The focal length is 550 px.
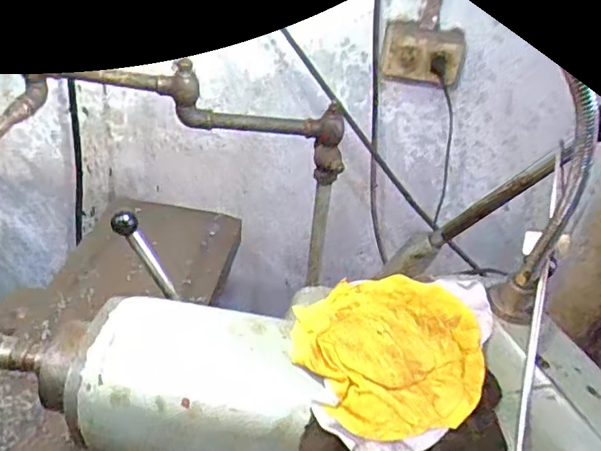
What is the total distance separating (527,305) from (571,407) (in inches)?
2.94

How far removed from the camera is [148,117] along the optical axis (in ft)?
3.40

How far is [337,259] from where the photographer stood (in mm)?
1158

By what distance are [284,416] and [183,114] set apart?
1.096 feet

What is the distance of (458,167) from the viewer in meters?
0.98

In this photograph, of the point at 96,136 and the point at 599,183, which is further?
the point at 96,136

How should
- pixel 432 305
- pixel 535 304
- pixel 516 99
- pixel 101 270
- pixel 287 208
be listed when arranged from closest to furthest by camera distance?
pixel 535 304, pixel 432 305, pixel 101 270, pixel 516 99, pixel 287 208

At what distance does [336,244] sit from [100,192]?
0.51 meters

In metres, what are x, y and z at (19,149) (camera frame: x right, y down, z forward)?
(-0.578, -0.156, 1.121)

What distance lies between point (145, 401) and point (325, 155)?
318 millimetres

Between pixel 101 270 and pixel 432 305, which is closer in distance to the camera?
pixel 432 305

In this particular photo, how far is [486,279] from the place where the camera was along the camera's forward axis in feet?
1.42

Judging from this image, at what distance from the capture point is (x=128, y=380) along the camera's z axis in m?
0.41

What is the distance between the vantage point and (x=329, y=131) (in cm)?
58.5

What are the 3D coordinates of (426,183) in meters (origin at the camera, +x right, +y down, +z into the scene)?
(0.233, -0.078, 1.006)

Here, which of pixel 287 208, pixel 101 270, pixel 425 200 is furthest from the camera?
pixel 287 208

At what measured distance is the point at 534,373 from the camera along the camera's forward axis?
15.20 inches

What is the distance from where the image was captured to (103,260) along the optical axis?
0.75 meters

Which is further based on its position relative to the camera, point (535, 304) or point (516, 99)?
point (516, 99)

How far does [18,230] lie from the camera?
4.098ft

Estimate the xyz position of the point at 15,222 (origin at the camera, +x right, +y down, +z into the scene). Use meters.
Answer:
(-0.647, -0.007, 1.237)

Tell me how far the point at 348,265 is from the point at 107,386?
776 mm

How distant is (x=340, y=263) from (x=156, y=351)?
0.75m
